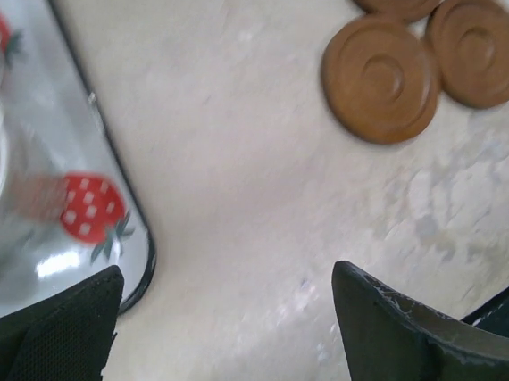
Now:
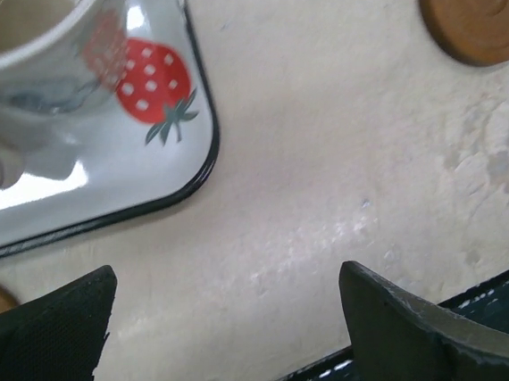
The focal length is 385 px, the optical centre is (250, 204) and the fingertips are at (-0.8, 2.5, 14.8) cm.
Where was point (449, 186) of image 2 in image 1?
[382, 254]
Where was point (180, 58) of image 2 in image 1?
[113, 184]
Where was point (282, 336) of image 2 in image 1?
out of view
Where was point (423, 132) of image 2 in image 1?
[349, 210]
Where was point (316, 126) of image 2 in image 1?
[247, 221]
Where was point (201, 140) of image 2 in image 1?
[139, 253]
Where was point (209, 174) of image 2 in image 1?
[150, 281]
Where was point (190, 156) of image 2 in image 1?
[131, 268]
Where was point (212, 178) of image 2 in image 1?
[154, 285]
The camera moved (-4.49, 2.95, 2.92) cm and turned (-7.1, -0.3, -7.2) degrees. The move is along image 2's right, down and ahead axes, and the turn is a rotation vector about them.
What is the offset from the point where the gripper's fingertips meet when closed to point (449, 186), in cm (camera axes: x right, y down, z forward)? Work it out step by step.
Match in image 1: (382, 254)
Lens distortion: small
With the camera's turn undone = (382, 254) rotated by (7.1, 0.3, 7.2) degrees = (379, 222)
Disparity in x = 379 - 449 = -70 px
Pixels from centre = 379 - 250 = 129 px
Depth = (focal length · move right - pixels from centre · move ahead) / disparity = (385 · (-4.49) - 129 · 2.92) / (-70) = (-1728.65 - 376.68) / (-70) = -2105.33 / (-70) = 30.1 cm
Right of the camera ≈ 15.7 cm
Down from the camera ≈ -1.5 cm
From the fingertips = (right, down, depth) - fingertips = (15.7, -1.5, 30.1) - (-0.8, 2.5, 14.8) = (16.5, -4.0, 15.3) cm
If I closed now, would that point be between the fingertips? no
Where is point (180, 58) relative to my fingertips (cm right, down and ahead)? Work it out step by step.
Match in image 1: (113, 184)
Lens distortion: small
With the camera's turn undone = (113, 184) rotated by (7.1, 0.3, 7.2) degrees = (120, 119)
Disparity in y = 119 - 58 = 61 px
Pixels from centre = 119 - 204 = -85 px
Depth = (focal length · move down - pixels from centre · move ahead) / disparity = (385 · 2.95 - (-85) · 2.92) / 61 = (1135.75 - (-248.2)) / 61 = 1383.95 / 61 = 22.7 cm
Right of the camera = (x - centre x) · depth / focal length = (180 - 250) · 22.7 / 385 = -4.1 cm
Down from the camera = (y - centre y) · depth / focal length = (58 - 204) · 22.7 / 385 = -8.6 cm
From the fingertips = (right, down, depth) - fingertips = (-4.1, -8.6, 22.7) - (-0.8, 2.5, 14.8) = (-3.3, -11.1, 7.9) cm
If I closed now, would that point be between the fingertips? no
